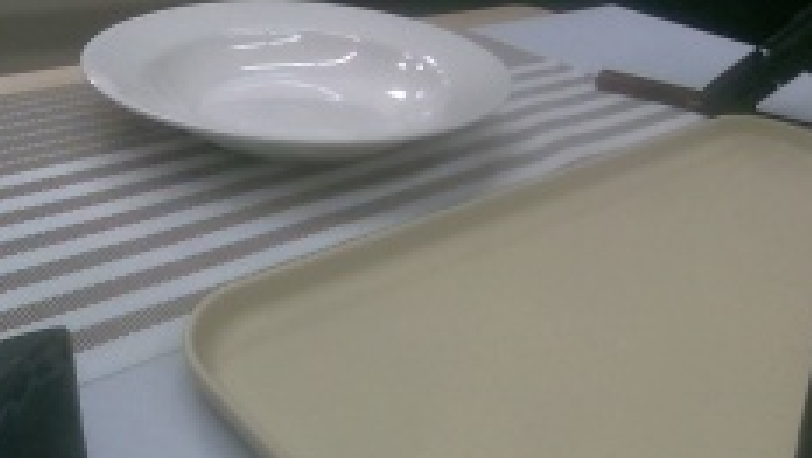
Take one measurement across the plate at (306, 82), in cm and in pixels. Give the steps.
Real size: about 20.1 cm
Edges: (89, 80), (509, 80)
Size in pixels = 509 - 89 = 420 px
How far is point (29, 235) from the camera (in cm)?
28.9
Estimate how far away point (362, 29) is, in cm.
45.2
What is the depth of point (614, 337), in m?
0.260
